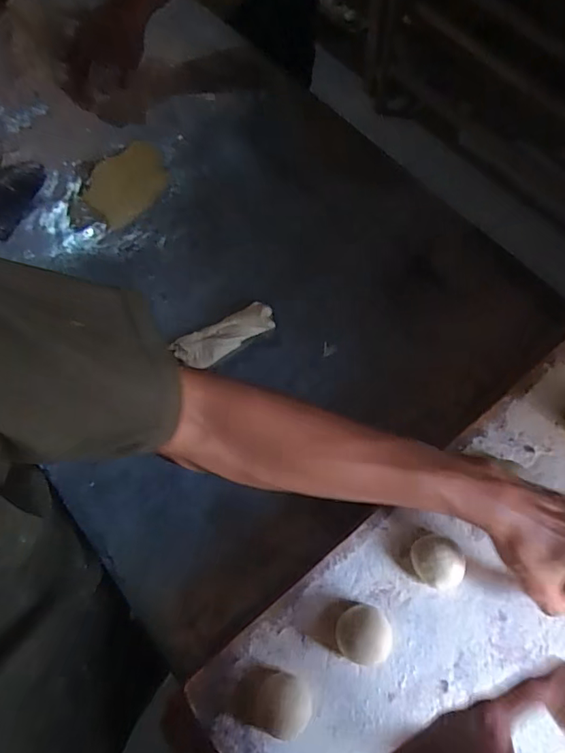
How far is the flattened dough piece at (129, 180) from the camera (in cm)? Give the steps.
Endpoints: (92, 212), (161, 154)
Actual span ~ 13.3 cm
Span in the image = sqrt((161 - 92)**2 + (212 - 154)**2) = 90 px
Focal length ~ 510 px
Distance from the camera = focal length * actual span / span in the image = 510 * 13.3 / 90 = 75.4 cm
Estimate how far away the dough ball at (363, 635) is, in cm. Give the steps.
Endpoints: (363, 603), (363, 666)
Actual span ~ 5.1 cm
Span in the image = 666 - 603 = 63 px
Distance from the camera = focal length * actual span / span in the image = 510 * 5.1 / 63 = 41.3 cm
